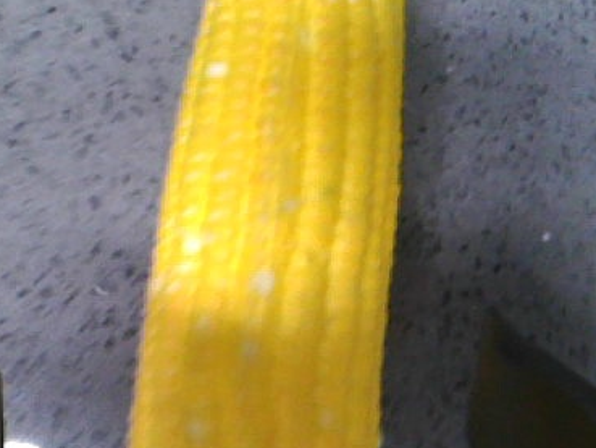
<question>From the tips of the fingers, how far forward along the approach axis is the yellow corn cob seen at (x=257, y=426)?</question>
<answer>2.5 cm</answer>
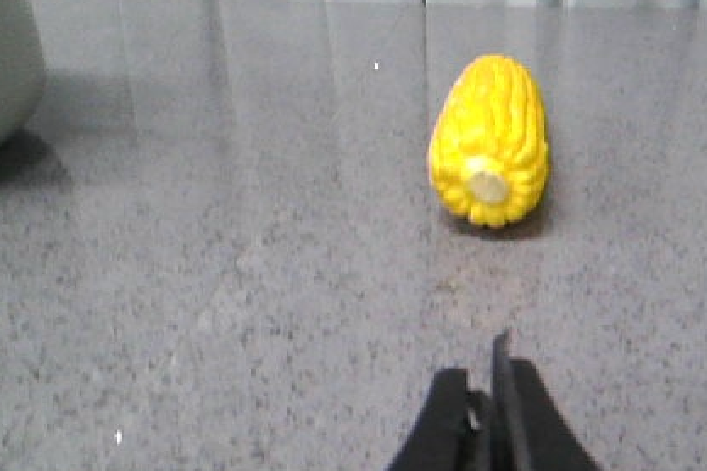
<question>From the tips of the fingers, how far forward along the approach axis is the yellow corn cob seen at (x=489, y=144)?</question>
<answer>22.5 cm</answer>
